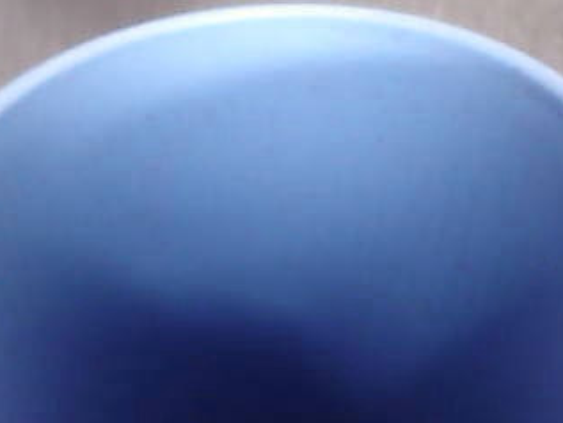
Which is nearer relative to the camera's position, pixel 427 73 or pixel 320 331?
pixel 427 73

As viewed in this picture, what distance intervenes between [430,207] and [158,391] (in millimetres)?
54

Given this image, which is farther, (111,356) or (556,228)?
(111,356)

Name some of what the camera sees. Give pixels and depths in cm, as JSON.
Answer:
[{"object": "cup", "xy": [274, 292], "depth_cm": 12.9}]

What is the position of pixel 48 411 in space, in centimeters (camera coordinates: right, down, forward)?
(-3.0, 2.6, 10.2)

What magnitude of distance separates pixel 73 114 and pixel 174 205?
0.071 ft

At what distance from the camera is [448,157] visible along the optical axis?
10.5cm

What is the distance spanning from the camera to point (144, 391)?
0.126 meters

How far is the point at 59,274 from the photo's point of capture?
10.3 cm

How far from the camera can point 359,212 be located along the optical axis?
0.118 m

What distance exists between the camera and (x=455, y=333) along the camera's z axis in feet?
0.381

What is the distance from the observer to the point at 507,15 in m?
0.293

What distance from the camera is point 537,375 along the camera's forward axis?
97mm

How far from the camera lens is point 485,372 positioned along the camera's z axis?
111 millimetres

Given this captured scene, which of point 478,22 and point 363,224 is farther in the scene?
point 478,22

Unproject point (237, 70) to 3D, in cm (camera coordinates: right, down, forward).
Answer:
(-0.6, -1.9, 10.6)

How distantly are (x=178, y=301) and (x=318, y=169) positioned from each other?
3.0cm
